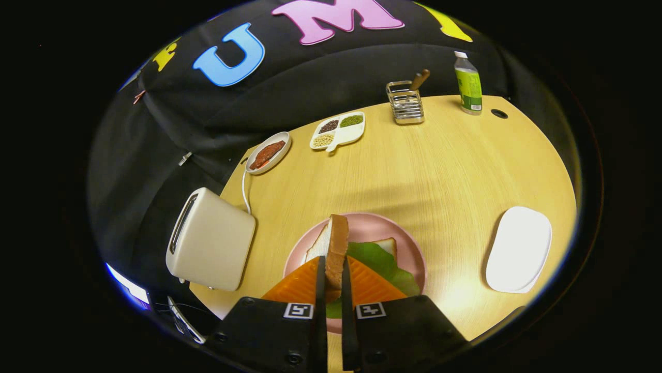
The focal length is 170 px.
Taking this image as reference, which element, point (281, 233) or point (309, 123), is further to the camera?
point (309, 123)

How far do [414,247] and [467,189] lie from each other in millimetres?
147

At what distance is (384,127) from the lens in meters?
0.39

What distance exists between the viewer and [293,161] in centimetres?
46.3

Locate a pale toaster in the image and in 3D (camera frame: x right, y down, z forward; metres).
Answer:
[209,238], at (-0.228, 0.093, 0.233)

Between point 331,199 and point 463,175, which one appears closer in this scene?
point 463,175

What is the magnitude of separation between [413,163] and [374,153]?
92 mm

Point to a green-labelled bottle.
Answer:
(468, 83)

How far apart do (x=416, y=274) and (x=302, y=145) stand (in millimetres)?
477

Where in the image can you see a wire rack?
(405, 102)

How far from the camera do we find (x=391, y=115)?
40.4 cm

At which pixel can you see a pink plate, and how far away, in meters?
[408, 246], 0.195 meters

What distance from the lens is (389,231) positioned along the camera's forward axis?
0.730ft

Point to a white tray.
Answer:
(518,249)

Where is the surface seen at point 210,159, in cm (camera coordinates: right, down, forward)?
(-74.3, -22.8, 78.3)

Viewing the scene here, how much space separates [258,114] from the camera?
1.927 feet

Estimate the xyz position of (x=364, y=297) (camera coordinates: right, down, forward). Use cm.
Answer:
(1.7, 7.1, 8.3)

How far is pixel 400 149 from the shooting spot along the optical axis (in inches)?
12.76

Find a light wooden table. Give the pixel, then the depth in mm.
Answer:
(439, 171), 258 mm

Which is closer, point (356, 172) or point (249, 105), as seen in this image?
point (356, 172)

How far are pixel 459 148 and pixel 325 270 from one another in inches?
13.24

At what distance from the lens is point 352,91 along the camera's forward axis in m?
0.48

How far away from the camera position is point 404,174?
0.946ft
